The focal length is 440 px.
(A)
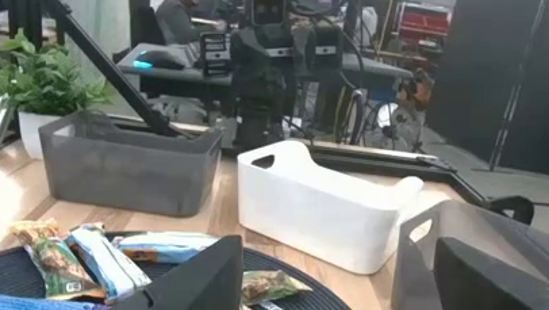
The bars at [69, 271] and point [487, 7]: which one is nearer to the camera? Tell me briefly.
The bars at [69, 271], I think.

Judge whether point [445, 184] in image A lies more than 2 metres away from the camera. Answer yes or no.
No.

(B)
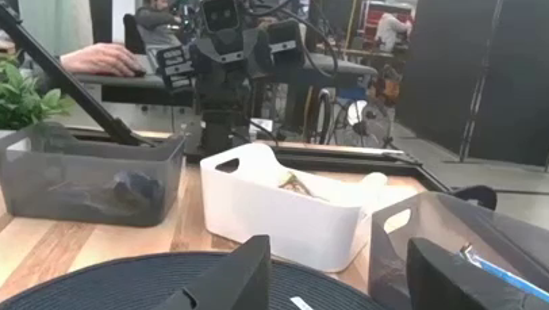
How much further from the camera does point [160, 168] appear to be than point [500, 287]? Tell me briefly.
About 0.427 metres further away.

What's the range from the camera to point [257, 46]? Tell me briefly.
About 0.574 metres.

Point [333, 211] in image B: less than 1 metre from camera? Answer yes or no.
Yes.

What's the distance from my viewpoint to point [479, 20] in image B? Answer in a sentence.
It's 3.635 metres away.

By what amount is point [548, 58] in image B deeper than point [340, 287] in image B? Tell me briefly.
About 3.125 metres.

